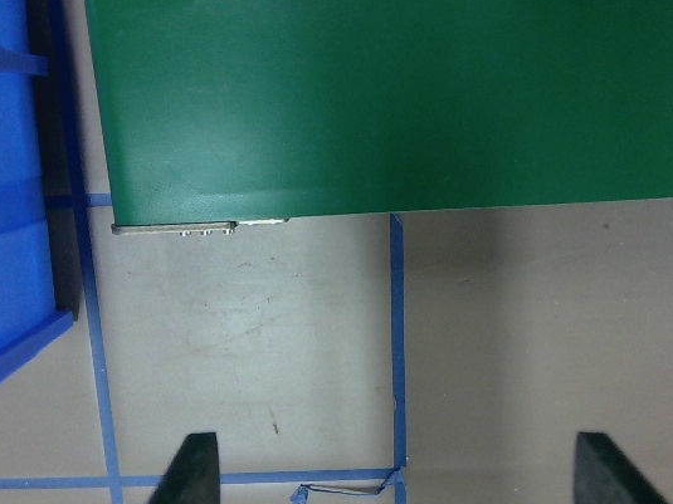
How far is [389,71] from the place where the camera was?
351 millimetres

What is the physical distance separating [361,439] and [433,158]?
24.8cm

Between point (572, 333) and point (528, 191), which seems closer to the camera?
point (528, 191)

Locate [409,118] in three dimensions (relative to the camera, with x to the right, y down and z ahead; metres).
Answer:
(0.045, -0.082, 0.356)

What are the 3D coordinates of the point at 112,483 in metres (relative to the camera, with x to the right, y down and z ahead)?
(-0.186, 0.192, 0.497)

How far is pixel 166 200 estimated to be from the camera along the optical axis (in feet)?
1.221

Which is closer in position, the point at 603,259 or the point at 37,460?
the point at 603,259

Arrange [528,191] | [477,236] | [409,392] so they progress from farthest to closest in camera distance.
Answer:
[409,392] → [477,236] → [528,191]

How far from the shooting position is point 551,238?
17.36 inches

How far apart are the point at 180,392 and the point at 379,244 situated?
20.0cm

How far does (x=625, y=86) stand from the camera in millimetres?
349

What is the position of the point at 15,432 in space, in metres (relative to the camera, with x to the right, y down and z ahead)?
(-0.262, 0.148, 0.489)

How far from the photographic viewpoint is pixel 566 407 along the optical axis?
47.2cm

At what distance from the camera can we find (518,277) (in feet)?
1.472

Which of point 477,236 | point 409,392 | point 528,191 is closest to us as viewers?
point 528,191

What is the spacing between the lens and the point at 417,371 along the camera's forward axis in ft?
1.537

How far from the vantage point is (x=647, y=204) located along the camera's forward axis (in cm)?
43.3

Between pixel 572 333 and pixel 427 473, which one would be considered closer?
pixel 572 333

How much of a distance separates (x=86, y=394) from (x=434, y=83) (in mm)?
363

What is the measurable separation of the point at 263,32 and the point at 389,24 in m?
0.076

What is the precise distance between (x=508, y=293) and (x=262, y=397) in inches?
8.40

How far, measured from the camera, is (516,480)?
488 mm

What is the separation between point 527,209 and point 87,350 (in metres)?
0.360
